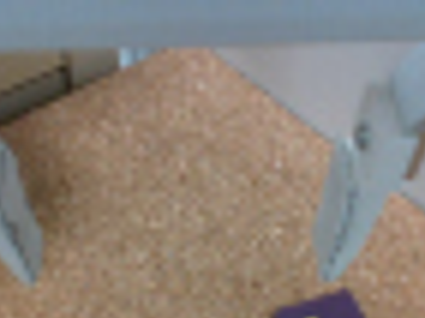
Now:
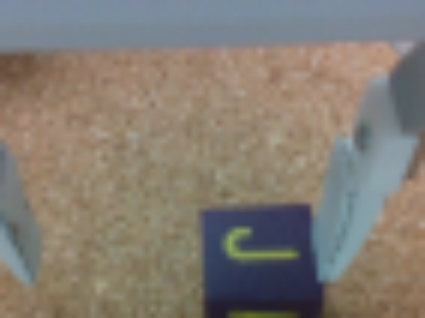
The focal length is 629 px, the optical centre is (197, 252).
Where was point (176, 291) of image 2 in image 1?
out of view
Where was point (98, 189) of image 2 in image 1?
[157, 304]
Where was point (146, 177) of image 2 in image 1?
[190, 285]
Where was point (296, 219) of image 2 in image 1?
[345, 302]
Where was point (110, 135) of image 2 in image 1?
[147, 256]
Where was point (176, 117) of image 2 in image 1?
[193, 230]
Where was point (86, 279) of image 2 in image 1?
out of view
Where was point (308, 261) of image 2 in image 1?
out of view
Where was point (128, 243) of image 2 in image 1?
out of view
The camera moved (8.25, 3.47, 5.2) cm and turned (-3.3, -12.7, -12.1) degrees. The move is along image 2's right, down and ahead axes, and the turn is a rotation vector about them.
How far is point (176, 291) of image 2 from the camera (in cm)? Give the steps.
Same point in image 1: out of view, so can't triangulate
Depth by eye ≈ 22.0 cm
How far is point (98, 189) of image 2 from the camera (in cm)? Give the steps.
Same point in image 1: (157, 304)
Lens distortion: small
With the camera's turn undone = (157, 304) rotated by (3.3, 12.7, 12.1) degrees = (290, 273)
Disparity in x = 290 - 98 = 192 px
Pixels from centre = 290 - 197 = 93 px
Depth = (focal length × move right - pixels from centre × move ahead) / disparity = (629 × 8.25 - 93 × 5.2) / 192 = (5189.25 - 483.6) / 192 = 4705.65 / 192 = 24.5 cm
